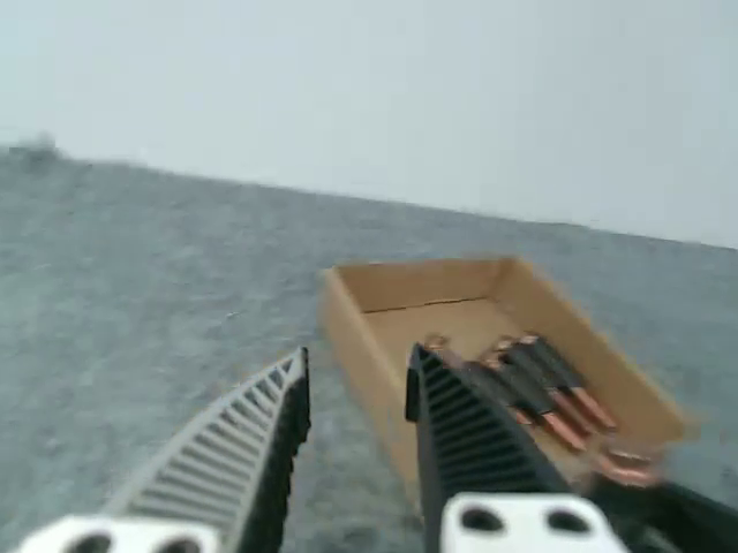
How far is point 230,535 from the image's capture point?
0.074m

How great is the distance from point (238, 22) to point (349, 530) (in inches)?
13.46

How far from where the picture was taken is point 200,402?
0.844 ft

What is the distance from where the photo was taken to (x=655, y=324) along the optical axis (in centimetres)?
43.8

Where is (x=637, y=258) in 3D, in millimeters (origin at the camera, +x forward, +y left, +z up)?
(519, -269, 23)

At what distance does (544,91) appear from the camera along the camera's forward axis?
459 millimetres

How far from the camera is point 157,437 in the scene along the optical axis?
23.7 cm

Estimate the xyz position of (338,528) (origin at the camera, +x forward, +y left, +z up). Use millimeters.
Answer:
(223, 12, -106)

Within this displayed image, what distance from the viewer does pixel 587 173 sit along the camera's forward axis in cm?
52.4

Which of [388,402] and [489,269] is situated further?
[489,269]

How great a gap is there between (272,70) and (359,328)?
0.790 ft

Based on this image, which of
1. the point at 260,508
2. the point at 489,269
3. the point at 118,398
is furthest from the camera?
the point at 489,269

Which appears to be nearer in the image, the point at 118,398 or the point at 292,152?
the point at 118,398

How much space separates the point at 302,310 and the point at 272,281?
33 mm

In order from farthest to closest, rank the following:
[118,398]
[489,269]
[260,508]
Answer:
[489,269], [118,398], [260,508]

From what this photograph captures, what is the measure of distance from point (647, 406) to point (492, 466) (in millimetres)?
257

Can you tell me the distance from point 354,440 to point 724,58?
1.551ft

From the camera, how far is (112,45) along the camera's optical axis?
14.65 inches

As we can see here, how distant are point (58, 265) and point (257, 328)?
0.405ft

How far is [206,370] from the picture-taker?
0.899 ft

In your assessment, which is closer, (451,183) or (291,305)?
(291,305)

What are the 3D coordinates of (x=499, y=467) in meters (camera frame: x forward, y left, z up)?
(0.082, -0.021, -0.029)

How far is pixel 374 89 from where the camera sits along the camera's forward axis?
0.433 meters
